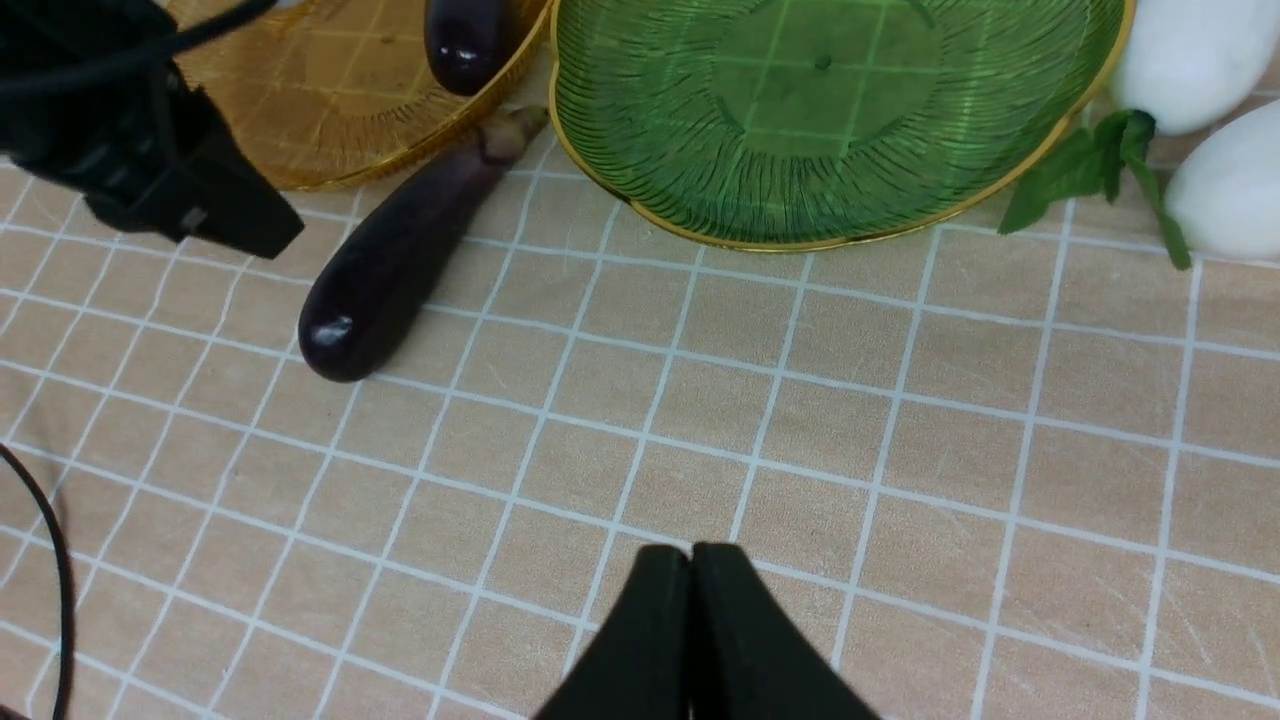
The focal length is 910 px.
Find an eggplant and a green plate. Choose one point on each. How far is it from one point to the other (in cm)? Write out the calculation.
Eggplant: pixel (380, 276), depth: about 40.6 cm
Green plate: pixel (793, 123), depth: about 39.2 cm
Difference across the image: about 19.4 cm
Depth difference = 40.6 - 39.2 = 1.4 cm
Total distance = sqrt(difference across the image^2 + depth difference^2) = sqrt(19.4^2 + 1.4^2) = 19.5 cm
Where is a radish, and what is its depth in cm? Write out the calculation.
Pixel: (1224, 186)
Edges: (1222, 128), (1222, 256)
Apparent span = 256 - 128 = 128 px
True span: about 4.3 cm
Depth = focal length * true span / apparent span = 910 * 4.3 / 128 = 30.6 cm
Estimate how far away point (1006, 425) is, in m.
0.324
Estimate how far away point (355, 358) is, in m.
0.402
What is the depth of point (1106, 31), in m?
0.337
